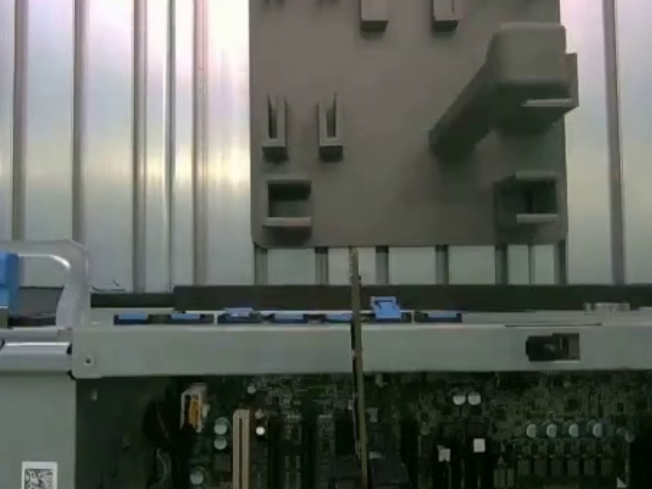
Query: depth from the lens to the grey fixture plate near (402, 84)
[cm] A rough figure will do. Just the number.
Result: 38
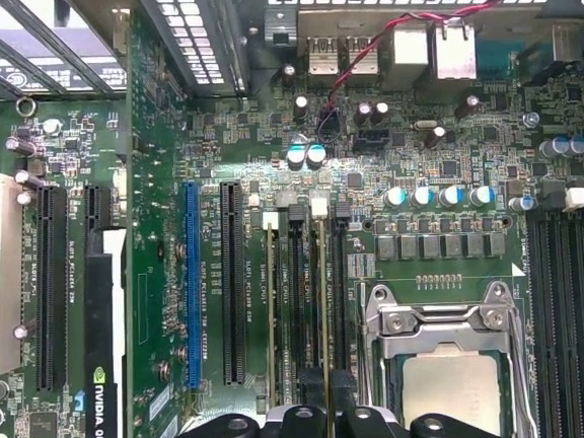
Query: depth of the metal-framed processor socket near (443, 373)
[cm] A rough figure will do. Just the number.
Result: 17
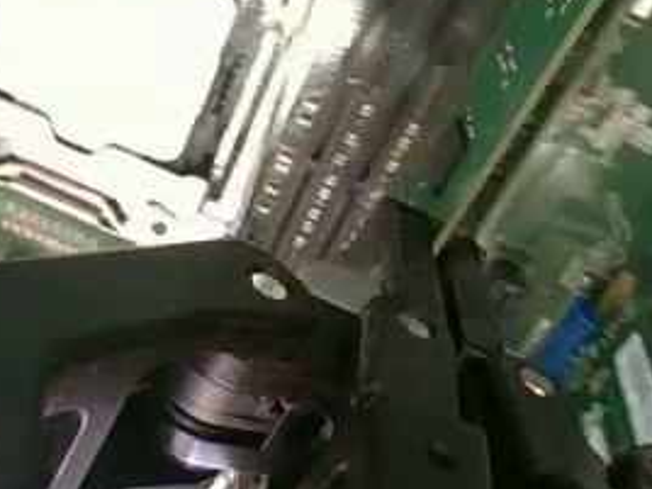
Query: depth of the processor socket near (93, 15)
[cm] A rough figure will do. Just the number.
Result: 19
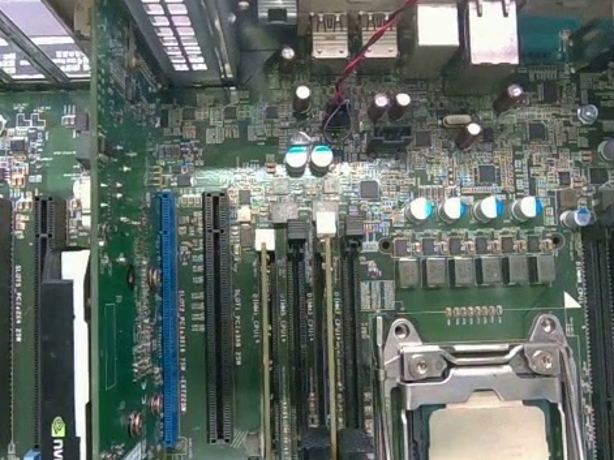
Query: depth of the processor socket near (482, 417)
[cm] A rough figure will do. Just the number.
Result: 18
